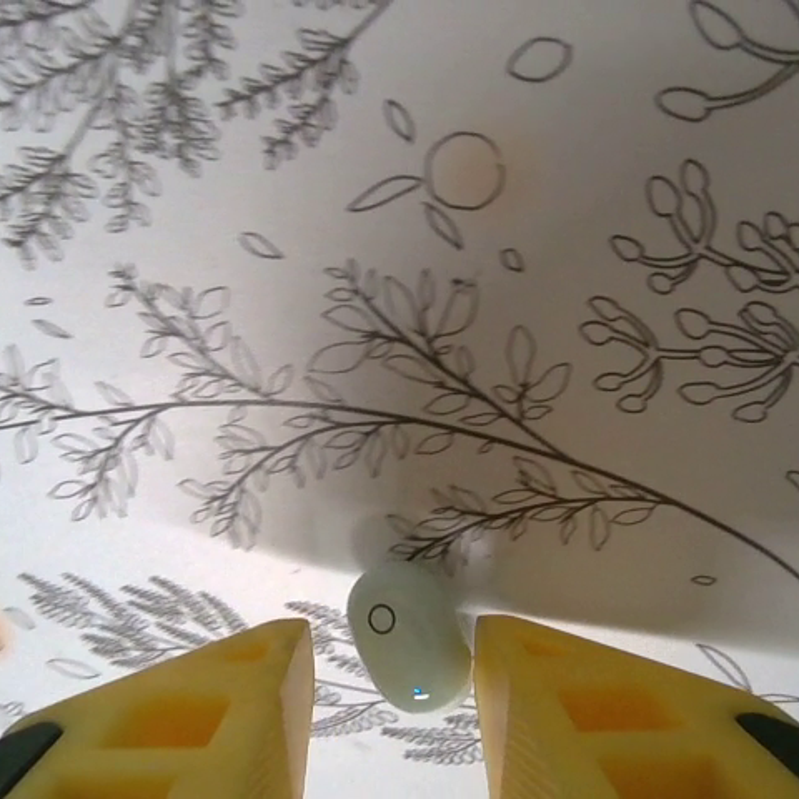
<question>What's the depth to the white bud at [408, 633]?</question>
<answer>9.5 cm</answer>
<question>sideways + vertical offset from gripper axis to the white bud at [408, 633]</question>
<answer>right 0.2 cm, up 0.0 cm</answer>
